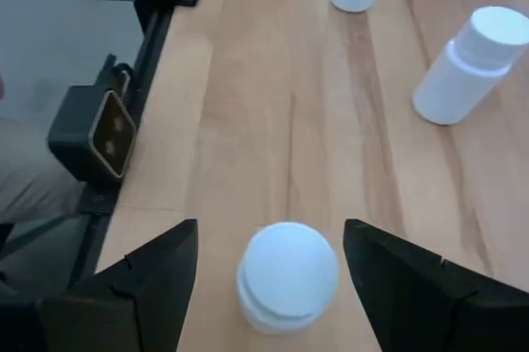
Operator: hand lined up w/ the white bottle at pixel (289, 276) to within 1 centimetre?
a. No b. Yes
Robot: a.
